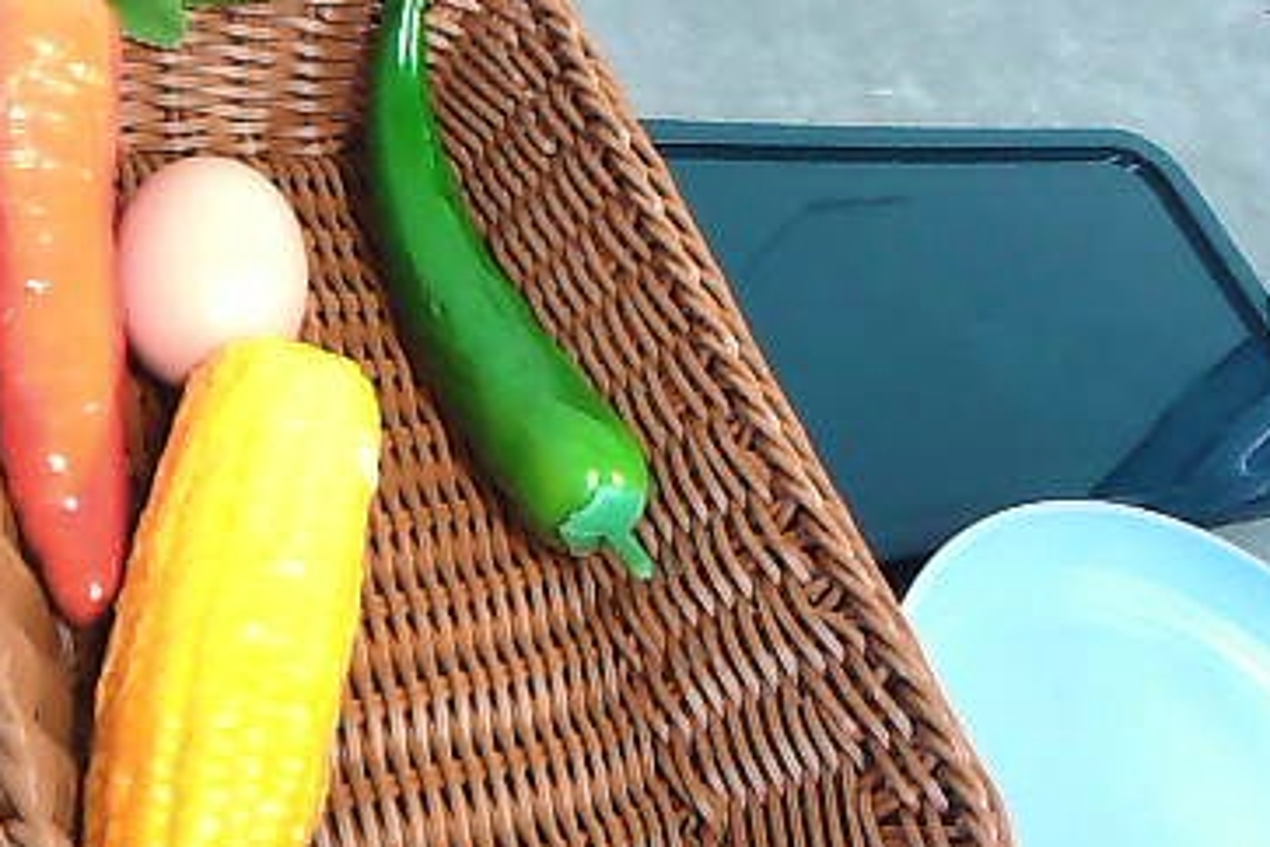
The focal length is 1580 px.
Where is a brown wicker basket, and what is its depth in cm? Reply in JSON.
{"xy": [565, 845], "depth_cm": 35.0}
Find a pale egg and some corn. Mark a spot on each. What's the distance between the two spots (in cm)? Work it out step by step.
Pale egg: pixel (211, 267), depth ~ 35.0 cm
Corn: pixel (239, 663), depth ~ 29.0 cm
Gap in the image plane ~ 8.4 cm
Depth gap = 35.0 - 29.0 = 6.0 cm
Total distance = sqrt(gap in the image plane**2 + depth gap**2) = sqrt(8.4**2 + 6.0**2) = 10.3 cm
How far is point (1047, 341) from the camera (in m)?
0.529
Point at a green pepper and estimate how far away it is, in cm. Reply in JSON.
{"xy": [491, 337], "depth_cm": 38.7}
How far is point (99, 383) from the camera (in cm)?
33.4
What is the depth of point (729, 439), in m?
0.374
